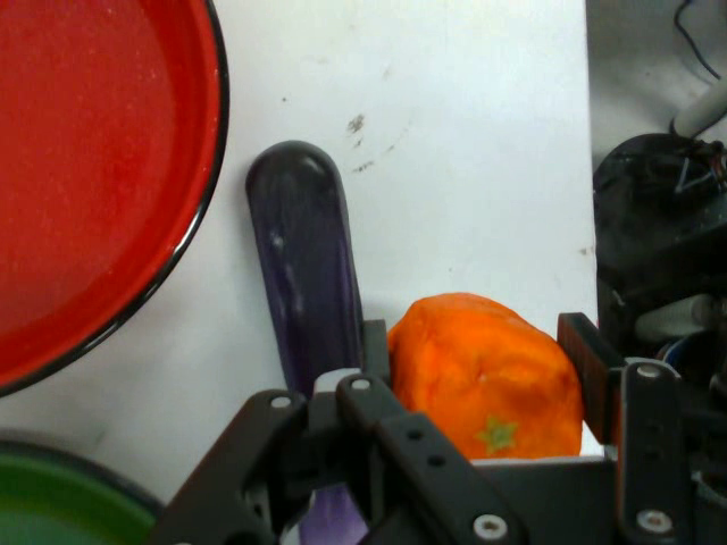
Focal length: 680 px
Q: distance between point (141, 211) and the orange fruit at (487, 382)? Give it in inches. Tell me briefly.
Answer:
Straight line: 6.5 in.
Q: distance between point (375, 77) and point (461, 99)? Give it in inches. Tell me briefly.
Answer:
Straight line: 1.5 in.
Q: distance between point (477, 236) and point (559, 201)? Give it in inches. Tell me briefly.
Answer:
Straight line: 1.5 in.
